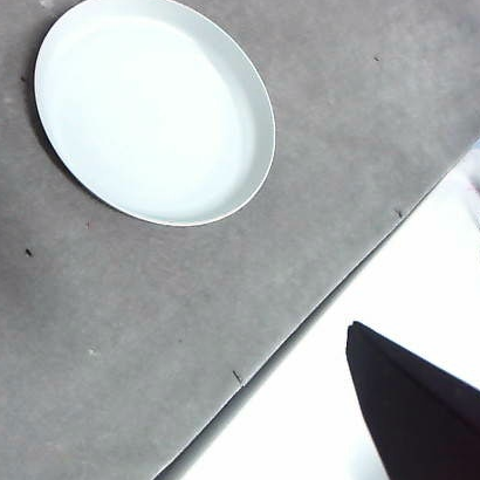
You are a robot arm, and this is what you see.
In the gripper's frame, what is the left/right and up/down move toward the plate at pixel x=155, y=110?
left: 1 cm, then up: 0 cm
